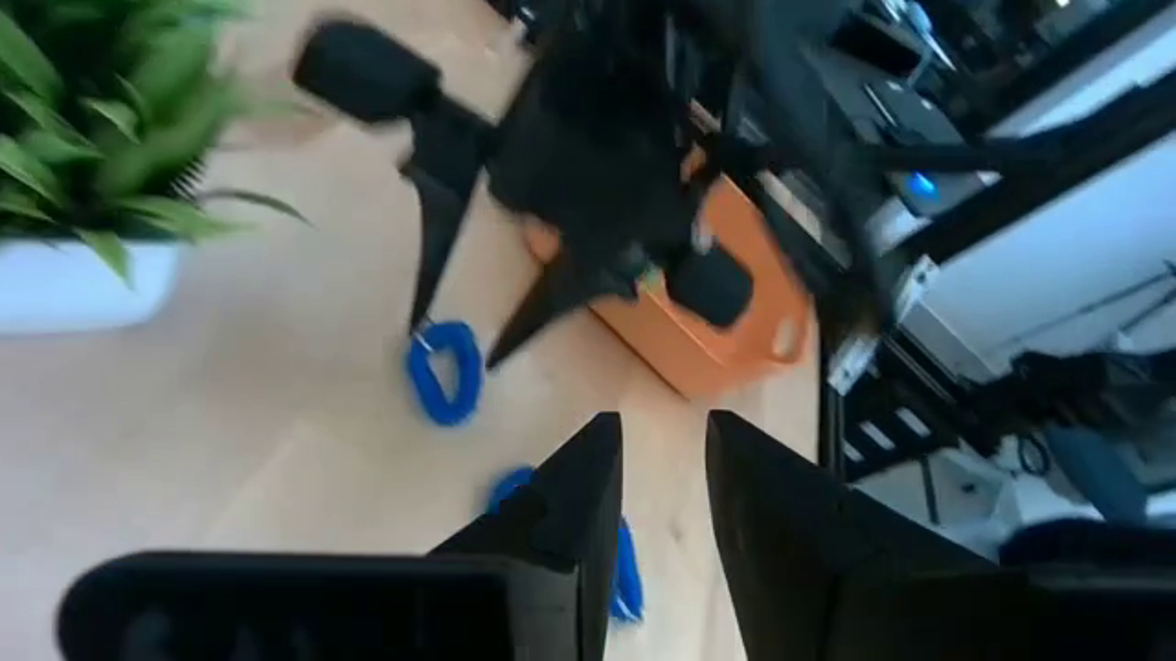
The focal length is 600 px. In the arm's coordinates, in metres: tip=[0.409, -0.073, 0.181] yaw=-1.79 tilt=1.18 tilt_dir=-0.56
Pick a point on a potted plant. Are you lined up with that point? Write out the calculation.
Potted plant: at (120, 101)
Where the gripper would land if it went straight down: (312, 641)
Error right in the picture ≈ -0.115 m
Error up in the picture ≈ 0.085 m
Picture right, in the arm's axes = (cos(yaw), sin(yaw)) = (cos(-1.79), sin(-1.79)) = (-0.217, -0.976)
Picture up, in the arm's axes = (-sin(yaw), cos(yaw)) = (0.976, -0.217)
Move = error right × picture right + error up × picture up = -0.115 × (-0.217, -0.976) + 0.085 × (0.976, -0.217) = (0.108, 0.094) m
New position = tip + move = (0.409, -0.073) + (0.108, 0.094) = (0.517, 0.021) m
Length of the move = √(0.108² + 0.094²) = 0.143 m
Lined up (within 0.02 m)? 0.143 ≥ 0.02, so no
